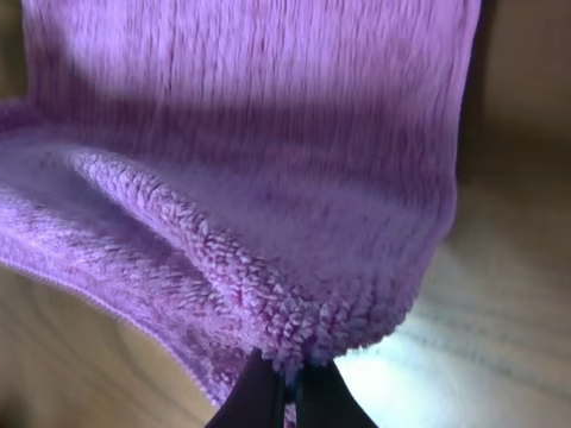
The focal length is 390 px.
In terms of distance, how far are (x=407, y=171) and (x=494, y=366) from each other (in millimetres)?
80

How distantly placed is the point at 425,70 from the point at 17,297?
0.355 metres

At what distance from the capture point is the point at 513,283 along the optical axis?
140 millimetres

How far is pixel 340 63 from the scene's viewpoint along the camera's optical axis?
6.45 inches

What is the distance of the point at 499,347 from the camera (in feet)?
0.471

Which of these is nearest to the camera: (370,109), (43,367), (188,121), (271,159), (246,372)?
(246,372)

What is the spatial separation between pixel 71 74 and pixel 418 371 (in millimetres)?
270

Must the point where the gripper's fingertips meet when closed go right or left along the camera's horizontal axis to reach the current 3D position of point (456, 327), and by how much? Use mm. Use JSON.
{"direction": "right", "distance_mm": 68}

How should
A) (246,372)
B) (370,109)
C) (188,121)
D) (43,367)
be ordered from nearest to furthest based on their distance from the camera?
(246,372) < (370,109) < (188,121) < (43,367)

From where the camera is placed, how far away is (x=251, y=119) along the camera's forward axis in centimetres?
18.7

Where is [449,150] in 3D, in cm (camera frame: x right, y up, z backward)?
(6.2, 2.4, -14.6)

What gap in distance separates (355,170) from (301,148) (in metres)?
0.028

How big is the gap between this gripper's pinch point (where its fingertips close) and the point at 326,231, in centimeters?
5.7

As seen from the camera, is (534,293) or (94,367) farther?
(94,367)

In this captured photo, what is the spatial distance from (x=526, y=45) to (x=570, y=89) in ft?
0.069

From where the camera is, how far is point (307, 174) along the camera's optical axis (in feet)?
0.555

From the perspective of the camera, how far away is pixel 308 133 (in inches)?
6.84

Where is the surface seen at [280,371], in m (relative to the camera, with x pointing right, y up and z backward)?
(-0.001, -0.029, -0.072)

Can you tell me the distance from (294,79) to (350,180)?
0.177 ft

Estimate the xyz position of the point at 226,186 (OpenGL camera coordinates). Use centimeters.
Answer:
(-2.7, 1.3, -17.6)

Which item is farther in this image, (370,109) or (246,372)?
(370,109)

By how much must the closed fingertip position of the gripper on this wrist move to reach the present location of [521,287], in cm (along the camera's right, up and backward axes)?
(8.6, 0.8, -4.4)

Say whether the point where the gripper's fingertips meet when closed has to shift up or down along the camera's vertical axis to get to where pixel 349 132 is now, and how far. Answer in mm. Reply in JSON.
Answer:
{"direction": "up", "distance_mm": 69}

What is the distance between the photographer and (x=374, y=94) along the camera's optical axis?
0.158 meters

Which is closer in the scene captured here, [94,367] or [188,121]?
[188,121]

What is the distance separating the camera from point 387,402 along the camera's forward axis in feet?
0.547

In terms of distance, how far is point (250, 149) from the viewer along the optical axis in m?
0.188
